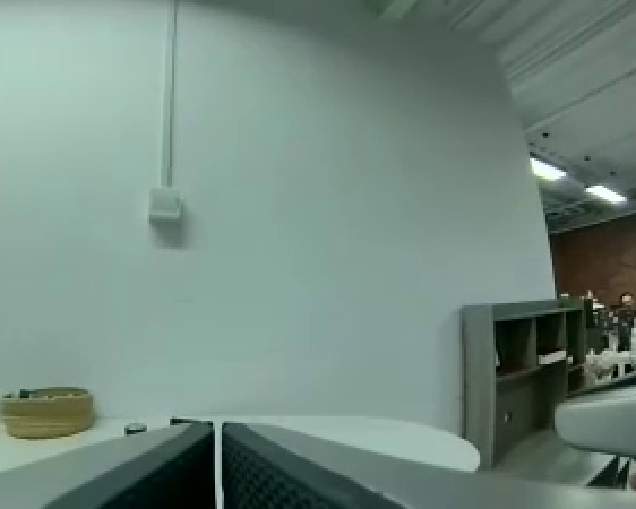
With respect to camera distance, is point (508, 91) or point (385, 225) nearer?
point (385, 225)

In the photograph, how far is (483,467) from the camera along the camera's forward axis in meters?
1.205

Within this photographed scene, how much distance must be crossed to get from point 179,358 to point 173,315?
121 mm

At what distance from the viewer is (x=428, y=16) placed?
1.843m

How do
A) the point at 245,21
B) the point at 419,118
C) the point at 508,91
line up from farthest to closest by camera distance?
the point at 508,91, the point at 419,118, the point at 245,21

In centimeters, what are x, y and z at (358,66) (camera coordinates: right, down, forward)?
(20.4, -80.2, 140.7)

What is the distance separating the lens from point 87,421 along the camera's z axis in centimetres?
63.8

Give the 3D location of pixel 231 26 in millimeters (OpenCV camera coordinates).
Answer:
(-282, -876, 1133)

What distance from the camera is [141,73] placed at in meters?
0.925

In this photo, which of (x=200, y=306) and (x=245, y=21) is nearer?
(x=200, y=306)

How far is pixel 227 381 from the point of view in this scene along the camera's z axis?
904mm

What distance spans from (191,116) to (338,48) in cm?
76.9

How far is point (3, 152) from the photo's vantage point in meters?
0.674

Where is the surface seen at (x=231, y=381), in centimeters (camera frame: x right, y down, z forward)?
(-23.1, 36.2, 91.0)

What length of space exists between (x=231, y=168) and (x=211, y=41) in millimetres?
516

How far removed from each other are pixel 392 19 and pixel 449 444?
73.51 inches

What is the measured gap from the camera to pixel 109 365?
75.0 cm

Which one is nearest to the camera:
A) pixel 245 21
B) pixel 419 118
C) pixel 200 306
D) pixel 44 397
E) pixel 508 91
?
pixel 44 397

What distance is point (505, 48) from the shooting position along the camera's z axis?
2220 millimetres

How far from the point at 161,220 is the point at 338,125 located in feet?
2.476

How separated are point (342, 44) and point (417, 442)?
58.46 inches

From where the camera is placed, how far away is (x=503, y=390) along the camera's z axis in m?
1.402

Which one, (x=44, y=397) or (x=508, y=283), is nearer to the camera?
(x=44, y=397)
